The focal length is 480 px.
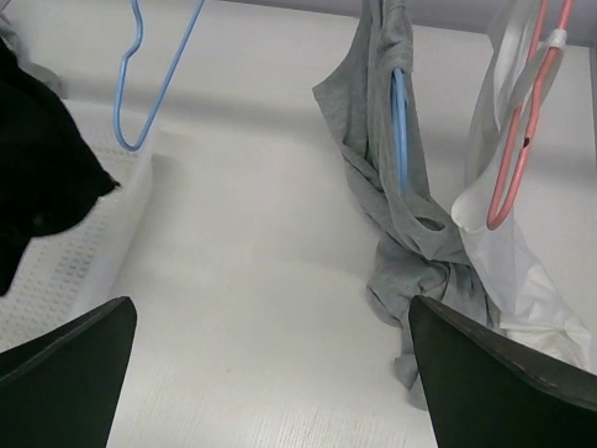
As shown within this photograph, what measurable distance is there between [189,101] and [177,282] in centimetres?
29.2

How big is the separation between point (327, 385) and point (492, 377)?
1.421ft

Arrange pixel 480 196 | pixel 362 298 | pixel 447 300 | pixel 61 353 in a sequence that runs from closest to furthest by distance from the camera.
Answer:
1. pixel 61 353
2. pixel 480 196
3. pixel 447 300
4. pixel 362 298

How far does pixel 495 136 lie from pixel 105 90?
606 millimetres

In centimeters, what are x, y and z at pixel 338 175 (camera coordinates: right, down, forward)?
(5.1, -6.2, 63.6)

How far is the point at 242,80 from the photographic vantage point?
0.733m

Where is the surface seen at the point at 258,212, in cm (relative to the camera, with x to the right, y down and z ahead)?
(-5.2, -1.4, 61.6)

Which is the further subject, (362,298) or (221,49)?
(221,49)

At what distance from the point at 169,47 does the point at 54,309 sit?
1.487 feet

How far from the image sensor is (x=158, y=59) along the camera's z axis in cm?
77.0

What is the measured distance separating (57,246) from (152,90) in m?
0.281

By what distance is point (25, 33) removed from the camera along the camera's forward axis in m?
0.827

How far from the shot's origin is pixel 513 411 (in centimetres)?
8.7

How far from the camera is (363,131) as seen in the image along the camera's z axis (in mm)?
549

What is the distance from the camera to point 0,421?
75 mm

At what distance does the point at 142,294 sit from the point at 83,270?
87 millimetres

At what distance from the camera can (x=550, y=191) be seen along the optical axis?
0.605 metres

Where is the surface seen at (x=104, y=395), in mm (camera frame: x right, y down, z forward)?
(-51, 45, 121)

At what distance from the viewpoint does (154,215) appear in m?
0.624

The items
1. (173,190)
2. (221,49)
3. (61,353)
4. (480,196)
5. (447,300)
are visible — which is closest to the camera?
(61,353)

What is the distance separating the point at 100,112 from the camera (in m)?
0.619

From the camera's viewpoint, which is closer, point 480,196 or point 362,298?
point 480,196
